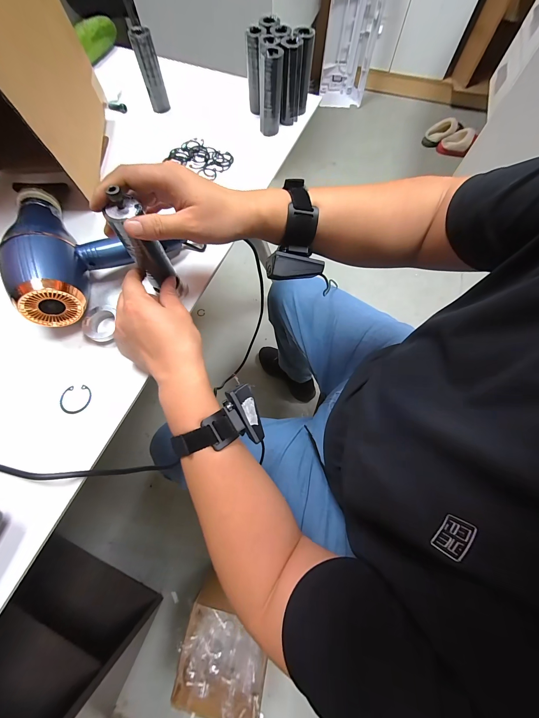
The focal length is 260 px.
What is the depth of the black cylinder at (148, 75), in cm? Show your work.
Edges: (137, 26), (162, 113)
True span ≈ 16.7 cm
Span in the image = √((162 − 137)² + (113 − 26)²) = 91 px
Distance from the camera = focal length × true span ÷ span in the image = 260 × 16.7 ÷ 91 = 47.7 cm
